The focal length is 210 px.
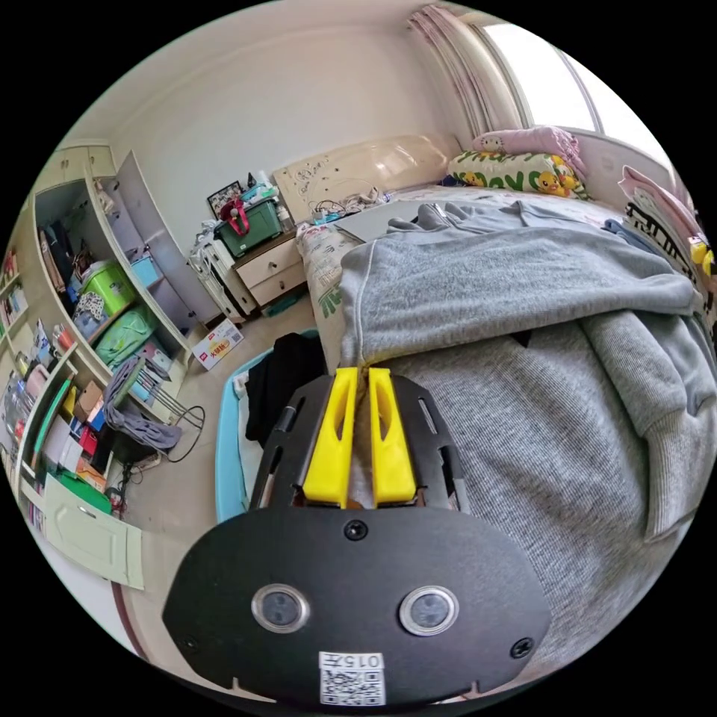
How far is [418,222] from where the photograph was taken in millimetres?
680

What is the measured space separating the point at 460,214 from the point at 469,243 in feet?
1.238

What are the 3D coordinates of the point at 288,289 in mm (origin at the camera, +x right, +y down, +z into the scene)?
(-959, -1016, 2585)

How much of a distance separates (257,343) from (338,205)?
2010 mm

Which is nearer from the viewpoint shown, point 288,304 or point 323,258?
point 323,258

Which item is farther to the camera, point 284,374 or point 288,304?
point 288,304

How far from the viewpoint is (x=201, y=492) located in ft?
4.073

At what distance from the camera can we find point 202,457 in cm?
147.9

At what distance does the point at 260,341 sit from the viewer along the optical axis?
7.779 ft

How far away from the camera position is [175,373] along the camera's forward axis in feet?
7.800

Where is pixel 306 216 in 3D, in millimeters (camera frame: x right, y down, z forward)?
(-831, -2276, 2675)

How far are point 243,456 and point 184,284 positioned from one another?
3753 mm

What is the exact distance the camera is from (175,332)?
7.550 ft

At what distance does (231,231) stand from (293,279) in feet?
3.822

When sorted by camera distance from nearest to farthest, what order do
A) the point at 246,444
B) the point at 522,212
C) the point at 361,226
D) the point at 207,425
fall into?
the point at 522,212 < the point at 246,444 < the point at 361,226 < the point at 207,425

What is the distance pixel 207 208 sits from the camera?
6.894ft

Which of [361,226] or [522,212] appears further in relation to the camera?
[361,226]

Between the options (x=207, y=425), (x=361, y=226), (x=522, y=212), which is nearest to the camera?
(x=522, y=212)

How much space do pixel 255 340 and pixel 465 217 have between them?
2.500 m

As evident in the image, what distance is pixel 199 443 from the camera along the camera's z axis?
1.604 meters

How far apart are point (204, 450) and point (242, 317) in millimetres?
1925

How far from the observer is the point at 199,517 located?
1089mm

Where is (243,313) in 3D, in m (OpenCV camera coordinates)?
(-1.735, -0.776, 2.755)
